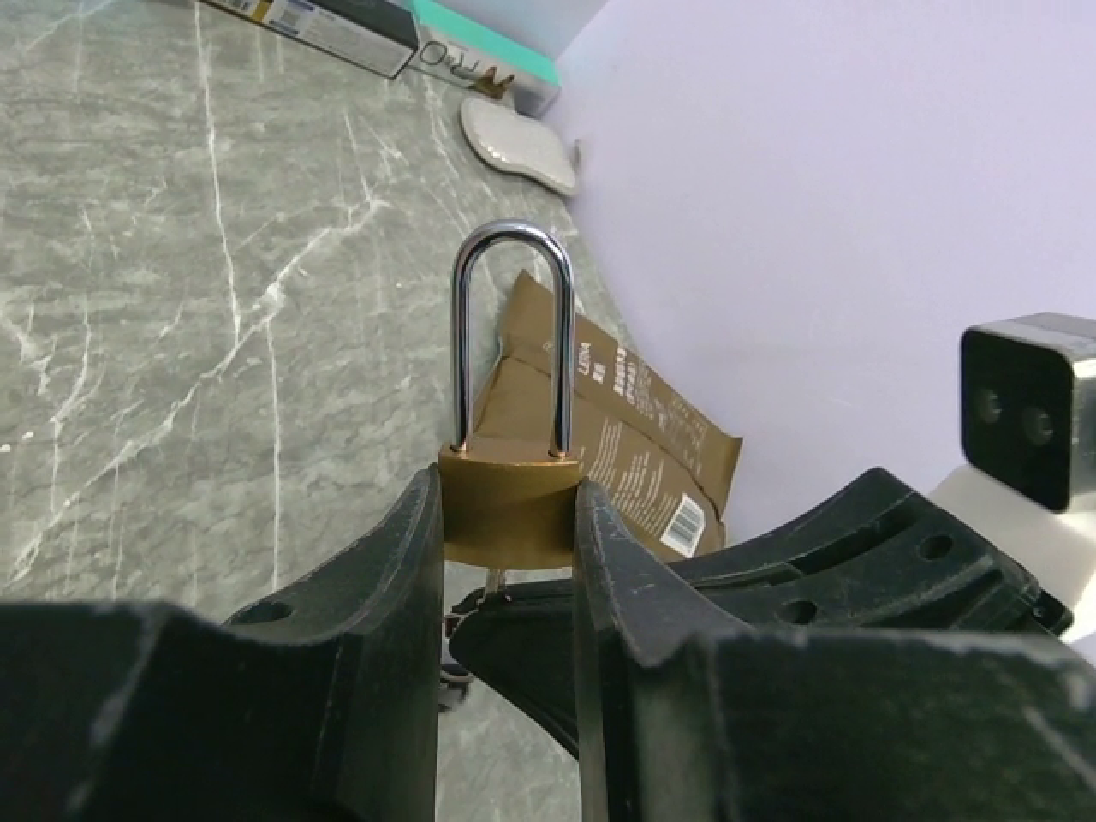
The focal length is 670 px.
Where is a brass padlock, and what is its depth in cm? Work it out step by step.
Position in the image: (507, 488)
Edges: (453, 397), (571, 392)
Size in the image = √((571 - 453)² + (397 - 392)²) = 118 px
True size ≈ 2.4 cm
Depth = focal length × true size / size in the image = 670 × 2.4 / 118 = 13.6 cm
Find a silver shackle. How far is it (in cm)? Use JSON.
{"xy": [560, 437], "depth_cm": 14.1}
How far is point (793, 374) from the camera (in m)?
0.646
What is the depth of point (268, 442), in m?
0.390
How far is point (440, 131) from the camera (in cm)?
63.1
